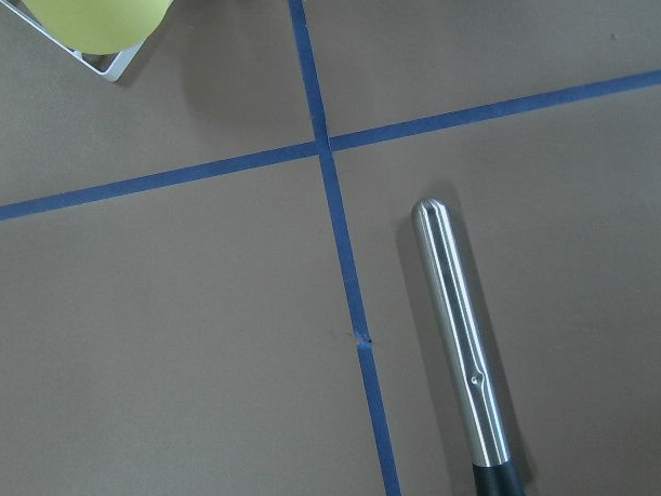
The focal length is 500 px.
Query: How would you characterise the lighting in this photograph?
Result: Dim, with soft shadows
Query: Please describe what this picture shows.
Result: A shiny metal rod with a dark end lies on a greyish-brown surface divided by crossing blue lines, with part of a yellow-green object and a white edge at the upper left.
Query: How far is the steel muddler near [461, 336] away from the point at [645, 428]?
Result: 14.1 cm
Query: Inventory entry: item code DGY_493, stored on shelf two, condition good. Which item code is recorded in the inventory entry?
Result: DGY_493
Query: Give me the depth of the steel muddler near [461, 336].
Result: 32.4 cm
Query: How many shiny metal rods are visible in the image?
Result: There is one shiny metal rod.
